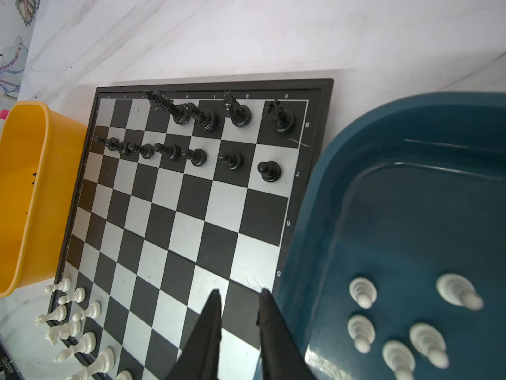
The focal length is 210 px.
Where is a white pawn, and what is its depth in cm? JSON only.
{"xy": [59, 314], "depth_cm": 27.2}
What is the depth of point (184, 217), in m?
0.204
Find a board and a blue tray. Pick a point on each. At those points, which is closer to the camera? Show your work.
Board: pixel (177, 230), depth ≈ 20.6 cm
Blue tray: pixel (426, 201), depth ≈ 13.6 cm
Comparison: 13.6 < 20.6
Closer: blue tray
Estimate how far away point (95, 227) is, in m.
0.268
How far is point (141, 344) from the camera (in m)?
0.210
